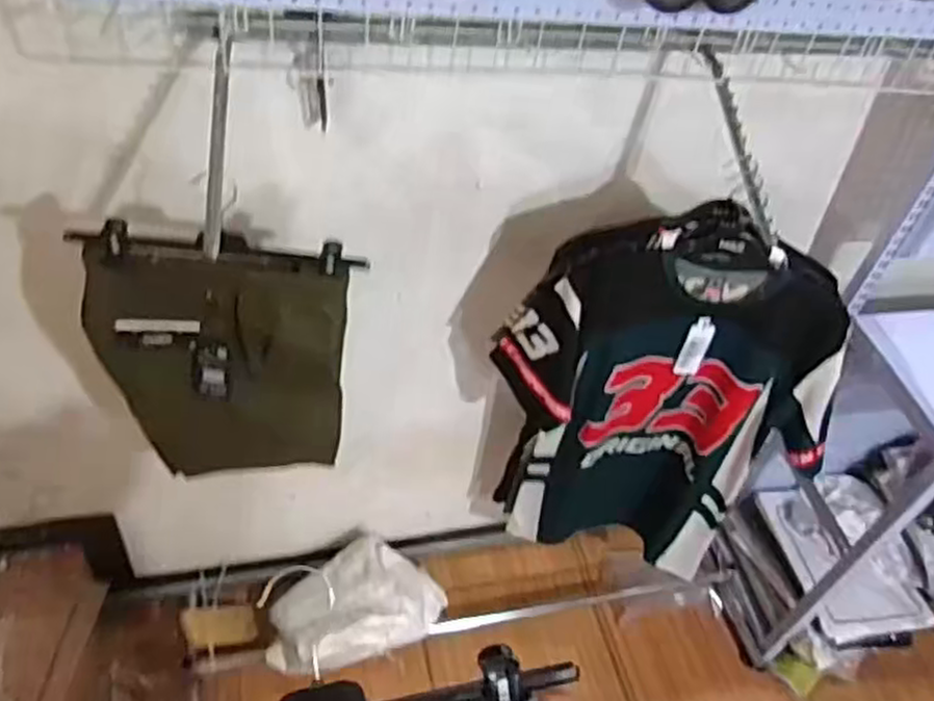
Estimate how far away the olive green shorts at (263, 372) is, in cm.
106.8
